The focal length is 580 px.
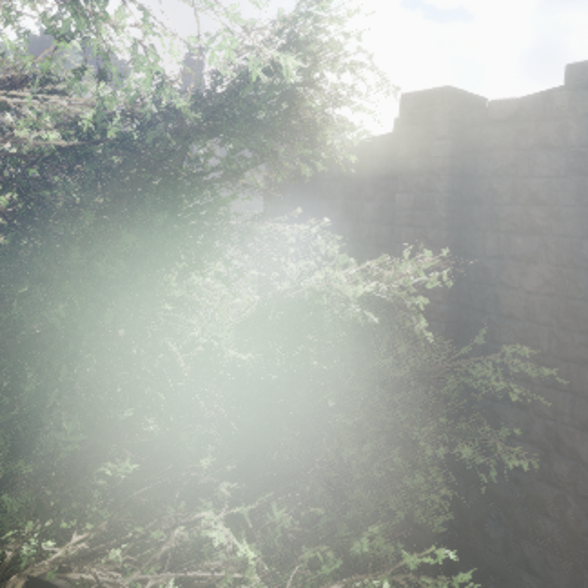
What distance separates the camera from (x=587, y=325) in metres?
8.72

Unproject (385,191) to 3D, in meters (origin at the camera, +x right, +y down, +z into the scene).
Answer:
(1.98, -2.24, 12.08)

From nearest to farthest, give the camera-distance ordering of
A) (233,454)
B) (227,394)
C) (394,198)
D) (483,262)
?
(227,394), (233,454), (483,262), (394,198)

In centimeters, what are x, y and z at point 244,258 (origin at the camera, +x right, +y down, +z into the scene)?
(-53, -44, 648)

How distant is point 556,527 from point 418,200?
223 inches

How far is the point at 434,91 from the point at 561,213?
3.34 m

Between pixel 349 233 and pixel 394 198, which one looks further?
pixel 349 233

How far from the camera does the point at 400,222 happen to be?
36.8 ft

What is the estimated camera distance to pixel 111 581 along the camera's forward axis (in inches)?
120

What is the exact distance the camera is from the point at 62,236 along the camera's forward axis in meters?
3.52

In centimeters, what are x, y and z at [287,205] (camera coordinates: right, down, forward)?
(-12, -229, 1441)

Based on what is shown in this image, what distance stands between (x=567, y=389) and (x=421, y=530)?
12.5 ft

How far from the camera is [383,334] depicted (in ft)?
19.7

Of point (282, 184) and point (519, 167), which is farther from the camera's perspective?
point (282, 184)

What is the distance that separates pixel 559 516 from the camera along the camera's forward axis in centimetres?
931

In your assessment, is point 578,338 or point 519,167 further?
point 519,167

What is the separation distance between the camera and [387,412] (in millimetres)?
5735

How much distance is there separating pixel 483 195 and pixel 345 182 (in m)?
3.89

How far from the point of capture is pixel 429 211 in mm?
10611

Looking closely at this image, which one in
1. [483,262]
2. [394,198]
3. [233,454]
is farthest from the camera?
[394,198]

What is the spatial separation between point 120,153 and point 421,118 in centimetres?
857

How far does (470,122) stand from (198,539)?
349 inches

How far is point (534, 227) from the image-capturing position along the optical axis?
366 inches
